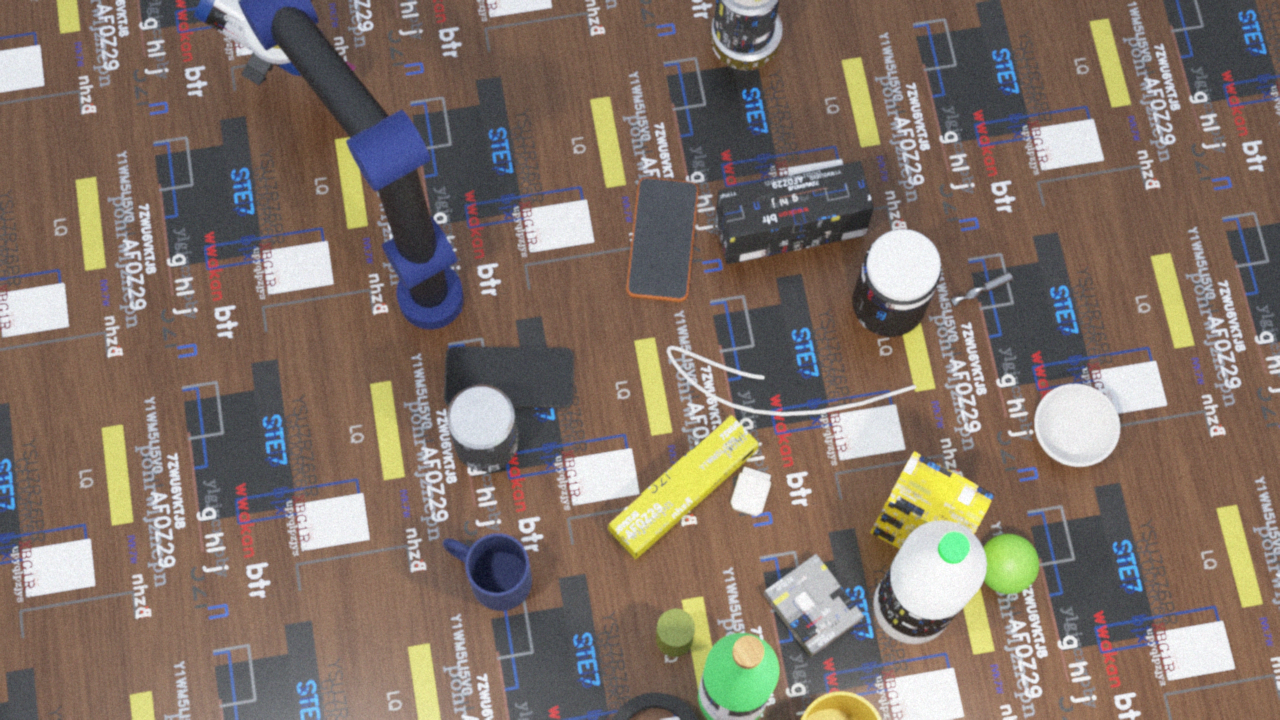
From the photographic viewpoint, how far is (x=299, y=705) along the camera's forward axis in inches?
92.66

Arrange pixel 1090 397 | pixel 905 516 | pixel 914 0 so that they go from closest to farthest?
pixel 905 516 → pixel 1090 397 → pixel 914 0

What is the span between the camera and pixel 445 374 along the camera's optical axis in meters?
2.460

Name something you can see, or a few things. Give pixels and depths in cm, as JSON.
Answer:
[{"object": "jar", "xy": [896, 283], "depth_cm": 235.8}, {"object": "mug", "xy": [495, 569], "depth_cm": 239.7}]

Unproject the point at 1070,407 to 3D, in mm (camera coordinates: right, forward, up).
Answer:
(496, 2457, -55)

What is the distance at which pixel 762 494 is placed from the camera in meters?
2.419

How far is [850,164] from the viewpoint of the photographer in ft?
8.049

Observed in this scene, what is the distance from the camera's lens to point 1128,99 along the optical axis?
8.466 ft

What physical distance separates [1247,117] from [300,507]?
1221 mm

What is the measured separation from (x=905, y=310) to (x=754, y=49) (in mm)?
386

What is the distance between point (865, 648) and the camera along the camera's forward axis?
7.806 feet

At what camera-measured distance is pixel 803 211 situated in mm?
2436

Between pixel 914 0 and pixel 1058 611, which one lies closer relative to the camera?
pixel 1058 611

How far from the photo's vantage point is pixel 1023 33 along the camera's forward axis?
102.55 inches

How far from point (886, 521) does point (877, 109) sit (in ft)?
1.750

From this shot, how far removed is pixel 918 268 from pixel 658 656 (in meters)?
0.519

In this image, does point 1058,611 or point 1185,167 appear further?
point 1185,167

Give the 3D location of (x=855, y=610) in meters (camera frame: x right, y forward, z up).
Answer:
(0.239, 2.365, -0.278)
